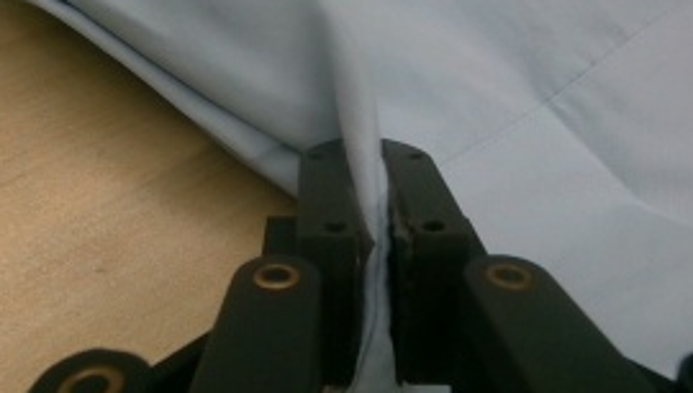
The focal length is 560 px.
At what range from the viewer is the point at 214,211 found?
0.12 meters

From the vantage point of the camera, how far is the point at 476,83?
0.16 metres

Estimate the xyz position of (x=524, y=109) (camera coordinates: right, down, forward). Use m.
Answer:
(0.052, -0.026, 0.165)

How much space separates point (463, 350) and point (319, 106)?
5.2cm

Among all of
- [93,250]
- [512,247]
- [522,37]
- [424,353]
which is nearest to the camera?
[424,353]

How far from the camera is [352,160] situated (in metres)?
0.10

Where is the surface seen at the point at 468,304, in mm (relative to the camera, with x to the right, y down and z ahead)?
(15, 13, 71)

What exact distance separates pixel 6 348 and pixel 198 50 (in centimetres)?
6.2

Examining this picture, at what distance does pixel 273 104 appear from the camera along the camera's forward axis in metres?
0.10

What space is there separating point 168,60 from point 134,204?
3.2 centimetres

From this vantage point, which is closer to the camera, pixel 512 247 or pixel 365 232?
pixel 365 232

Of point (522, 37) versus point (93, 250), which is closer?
point (93, 250)

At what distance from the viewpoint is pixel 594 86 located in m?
0.18

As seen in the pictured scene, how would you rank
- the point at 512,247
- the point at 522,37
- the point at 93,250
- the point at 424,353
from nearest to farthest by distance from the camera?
the point at 424,353 < the point at 93,250 < the point at 512,247 < the point at 522,37

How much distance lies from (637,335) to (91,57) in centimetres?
13.8

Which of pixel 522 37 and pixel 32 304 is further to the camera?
pixel 522 37

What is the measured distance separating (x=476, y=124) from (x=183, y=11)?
0.276 ft

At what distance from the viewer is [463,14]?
167 mm

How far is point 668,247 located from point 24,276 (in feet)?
0.53

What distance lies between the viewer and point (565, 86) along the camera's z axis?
175 millimetres

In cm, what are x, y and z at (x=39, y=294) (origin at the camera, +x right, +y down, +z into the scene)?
(-5.6, 1.8, 10.0)

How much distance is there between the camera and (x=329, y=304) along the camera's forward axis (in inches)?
3.13

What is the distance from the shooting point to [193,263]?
0.11 metres
